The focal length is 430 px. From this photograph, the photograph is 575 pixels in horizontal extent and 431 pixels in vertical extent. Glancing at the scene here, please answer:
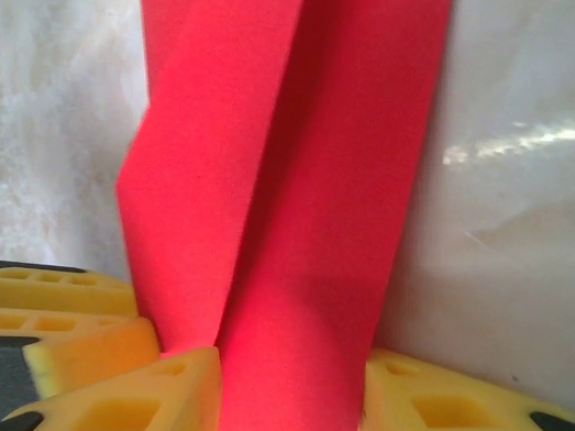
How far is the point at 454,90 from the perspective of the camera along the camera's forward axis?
0.071 m

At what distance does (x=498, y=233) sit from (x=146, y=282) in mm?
97

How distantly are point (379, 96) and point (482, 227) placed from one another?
2.9cm

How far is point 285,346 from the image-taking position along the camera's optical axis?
0.101 metres

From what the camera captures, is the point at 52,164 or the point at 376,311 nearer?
the point at 376,311

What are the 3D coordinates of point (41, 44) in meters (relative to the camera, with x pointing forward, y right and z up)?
(0.194, -0.113, 0.079)

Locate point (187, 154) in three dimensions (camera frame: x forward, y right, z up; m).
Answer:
(0.108, -0.025, 0.015)

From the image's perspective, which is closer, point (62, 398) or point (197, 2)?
point (62, 398)

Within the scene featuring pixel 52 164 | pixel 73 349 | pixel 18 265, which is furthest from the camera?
pixel 52 164

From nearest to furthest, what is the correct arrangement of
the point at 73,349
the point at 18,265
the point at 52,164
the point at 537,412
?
the point at 537,412
the point at 73,349
the point at 18,265
the point at 52,164

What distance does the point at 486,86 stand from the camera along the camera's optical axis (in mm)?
68

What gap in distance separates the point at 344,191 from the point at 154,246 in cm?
6.3

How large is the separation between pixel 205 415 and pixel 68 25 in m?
0.161

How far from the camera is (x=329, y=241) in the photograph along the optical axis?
0.292ft

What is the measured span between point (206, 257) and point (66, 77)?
0.404 feet

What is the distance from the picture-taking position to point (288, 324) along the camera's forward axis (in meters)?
0.100

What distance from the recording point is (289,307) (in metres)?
0.098

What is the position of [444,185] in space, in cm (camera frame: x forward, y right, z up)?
(7.6, 2.8, 0.5)

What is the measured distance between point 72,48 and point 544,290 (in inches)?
7.18

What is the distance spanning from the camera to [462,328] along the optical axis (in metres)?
0.079

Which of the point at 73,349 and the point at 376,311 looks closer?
the point at 376,311

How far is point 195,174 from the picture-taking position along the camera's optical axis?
4.22 inches

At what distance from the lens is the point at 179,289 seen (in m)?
0.119
